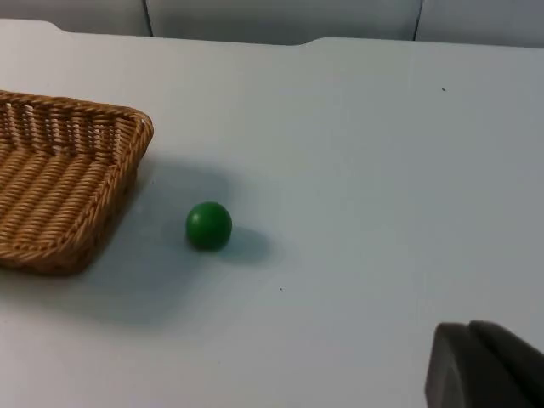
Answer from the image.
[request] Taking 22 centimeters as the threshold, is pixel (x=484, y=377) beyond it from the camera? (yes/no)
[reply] no
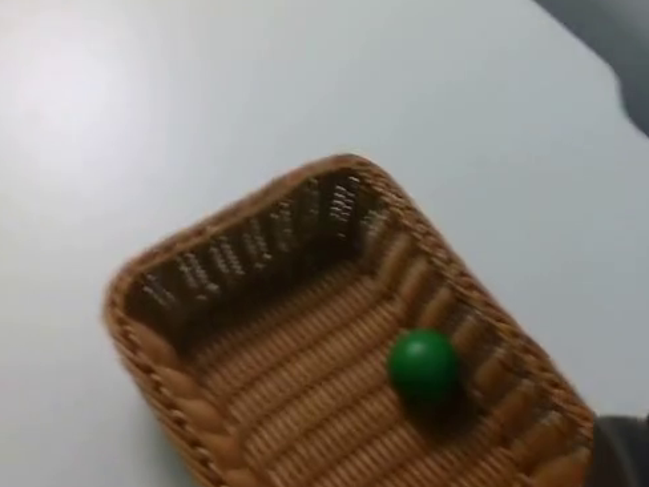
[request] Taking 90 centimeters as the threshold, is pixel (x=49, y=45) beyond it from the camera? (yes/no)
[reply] no
